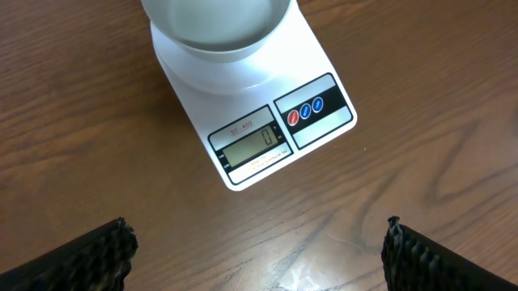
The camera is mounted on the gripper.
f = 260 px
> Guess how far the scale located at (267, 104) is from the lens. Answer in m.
0.258
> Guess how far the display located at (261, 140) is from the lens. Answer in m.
0.257
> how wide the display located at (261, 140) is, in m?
0.019
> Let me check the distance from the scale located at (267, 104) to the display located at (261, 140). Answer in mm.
35
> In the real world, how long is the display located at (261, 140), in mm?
52
